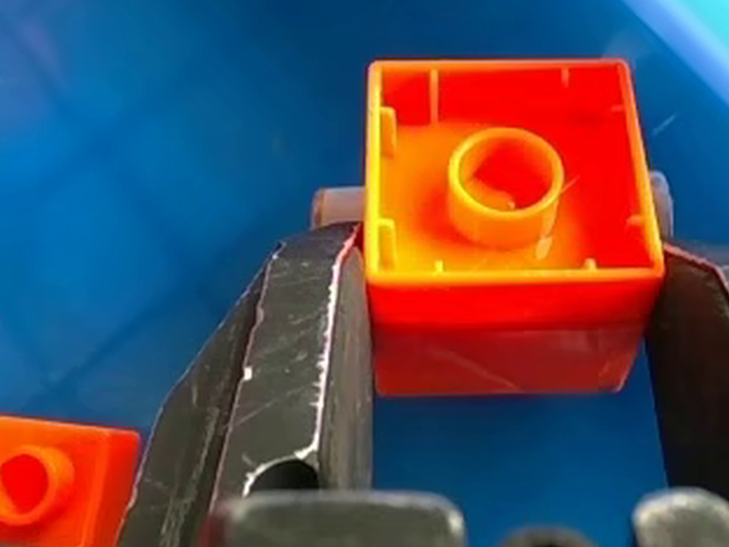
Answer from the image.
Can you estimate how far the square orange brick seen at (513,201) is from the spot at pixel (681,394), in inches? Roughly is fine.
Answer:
Around 1in.
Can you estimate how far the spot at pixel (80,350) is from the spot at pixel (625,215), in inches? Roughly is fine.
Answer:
Around 3in.
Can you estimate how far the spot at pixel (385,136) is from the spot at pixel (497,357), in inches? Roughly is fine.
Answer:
Around 1in.
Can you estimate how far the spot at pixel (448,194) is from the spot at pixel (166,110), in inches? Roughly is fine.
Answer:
Around 2in.
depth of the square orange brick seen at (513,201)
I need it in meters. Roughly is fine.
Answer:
Around 0.10m.
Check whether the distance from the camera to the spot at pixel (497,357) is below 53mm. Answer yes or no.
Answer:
No.
